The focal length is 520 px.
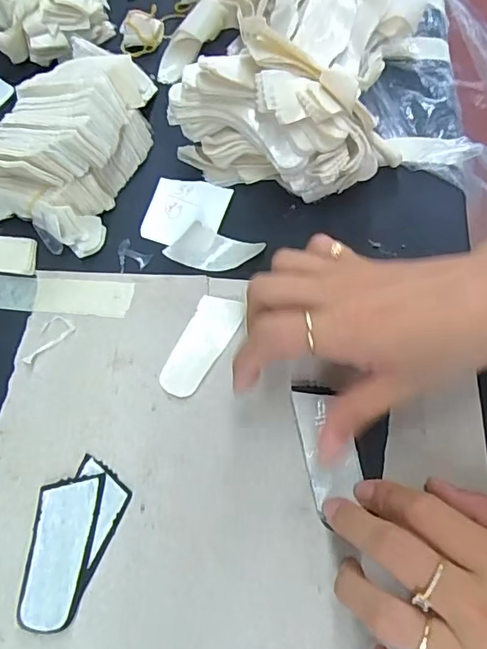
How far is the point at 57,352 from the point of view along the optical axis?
0.313 meters

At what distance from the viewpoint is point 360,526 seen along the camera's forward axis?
0.239m

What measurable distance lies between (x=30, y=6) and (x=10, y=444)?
312 mm

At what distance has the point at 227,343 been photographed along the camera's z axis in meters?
0.309

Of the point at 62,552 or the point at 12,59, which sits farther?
the point at 12,59

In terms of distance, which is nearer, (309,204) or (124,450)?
(124,450)

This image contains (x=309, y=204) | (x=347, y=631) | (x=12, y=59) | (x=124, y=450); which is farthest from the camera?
(x=12, y=59)

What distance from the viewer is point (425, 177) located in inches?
14.16

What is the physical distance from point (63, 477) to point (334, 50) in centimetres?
32.3

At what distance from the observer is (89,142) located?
1.045 ft

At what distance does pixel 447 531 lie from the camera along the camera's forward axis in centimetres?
22.3

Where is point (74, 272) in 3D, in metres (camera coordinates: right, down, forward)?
(-0.110, -0.034, 0.335)

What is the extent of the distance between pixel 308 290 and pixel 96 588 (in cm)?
18.2

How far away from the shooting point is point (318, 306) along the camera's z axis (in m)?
0.250

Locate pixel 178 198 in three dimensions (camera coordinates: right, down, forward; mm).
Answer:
(-45, -87, 355)

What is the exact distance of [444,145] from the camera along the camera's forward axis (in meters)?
0.359

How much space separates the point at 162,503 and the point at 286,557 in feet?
0.230

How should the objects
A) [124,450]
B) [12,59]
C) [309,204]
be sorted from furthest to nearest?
1. [12,59]
2. [309,204]
3. [124,450]

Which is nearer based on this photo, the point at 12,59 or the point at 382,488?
the point at 382,488

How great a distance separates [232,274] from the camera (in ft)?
1.077

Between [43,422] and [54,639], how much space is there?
108 mm

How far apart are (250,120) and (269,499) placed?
0.224 metres

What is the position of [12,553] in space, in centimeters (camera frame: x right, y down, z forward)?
(-11.8, 11.8, 26.7)
